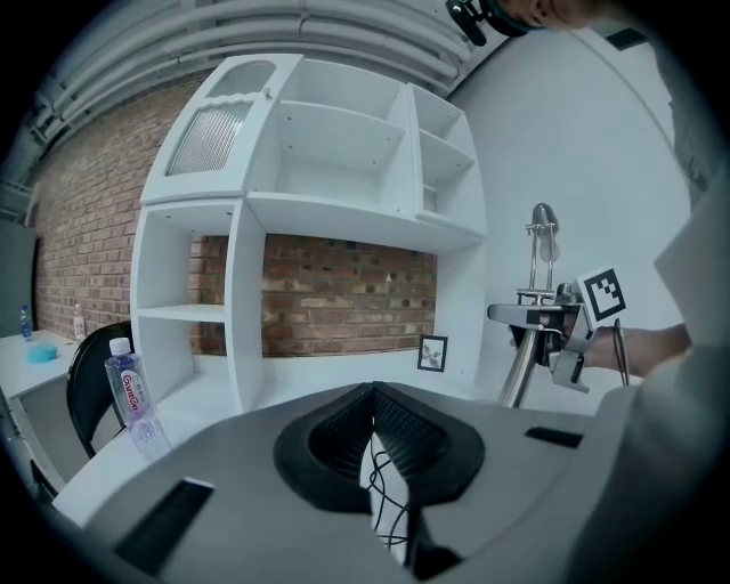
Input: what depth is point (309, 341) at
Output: approx. 0.625 metres
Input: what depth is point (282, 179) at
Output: approx. 0.514 metres
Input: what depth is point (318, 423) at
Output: approx. 0.059 metres
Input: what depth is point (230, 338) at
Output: approx. 0.286 metres
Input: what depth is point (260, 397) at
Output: approx. 0.402 metres
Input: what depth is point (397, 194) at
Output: approx. 0.471 metres
